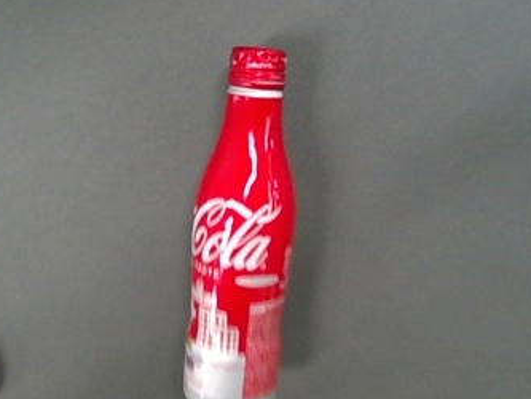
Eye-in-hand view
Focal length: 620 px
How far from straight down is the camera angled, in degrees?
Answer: 10 deg.
